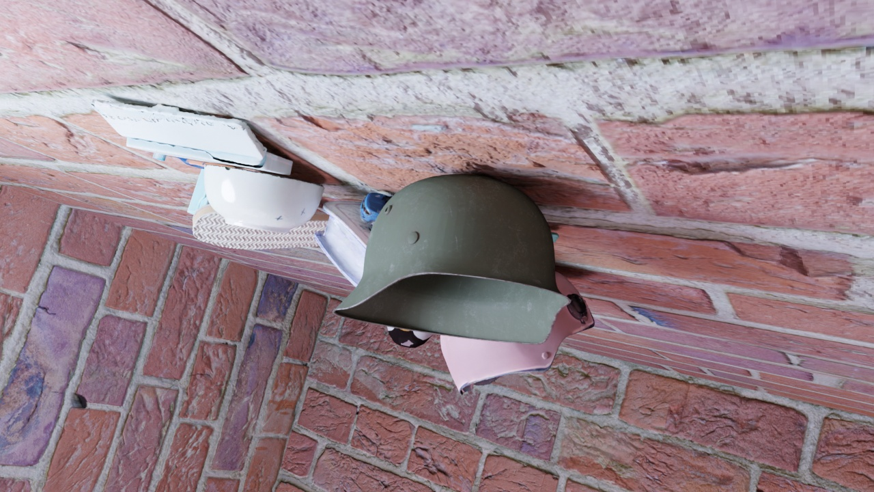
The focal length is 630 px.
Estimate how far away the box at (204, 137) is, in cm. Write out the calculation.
Edge pixels: (92, 102), (290, 174)
Actual size ≈ 24.7 cm
Apparent size = √((290 − 92)² + (174 − 102)²) = 211 px
Distance from the camera = focal length × actual size ÷ apparent size = 630 × 24.7 ÷ 211 = 73.7 cm
